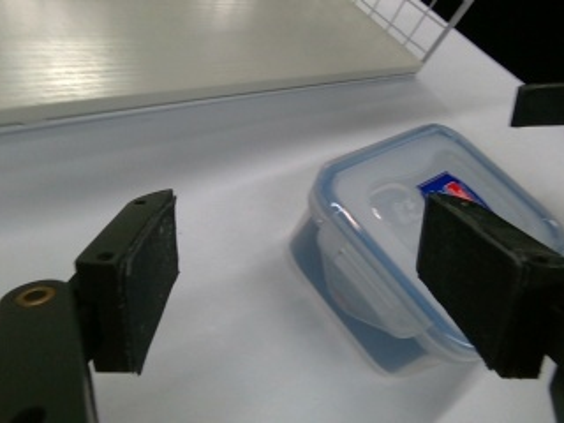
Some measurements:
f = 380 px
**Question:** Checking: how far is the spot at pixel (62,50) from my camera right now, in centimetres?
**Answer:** Approximately 19.9 centimetres.

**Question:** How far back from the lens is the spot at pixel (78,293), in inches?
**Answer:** Approximately 2.7 inches.

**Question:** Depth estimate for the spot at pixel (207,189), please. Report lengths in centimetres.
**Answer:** Approximately 19.7 centimetres.

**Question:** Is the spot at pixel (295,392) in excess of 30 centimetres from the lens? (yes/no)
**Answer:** No.

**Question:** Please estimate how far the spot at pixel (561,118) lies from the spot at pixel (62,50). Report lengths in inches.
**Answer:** Approximately 11.1 inches.

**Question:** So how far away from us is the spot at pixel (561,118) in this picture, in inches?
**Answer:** Approximately 8.9 inches.

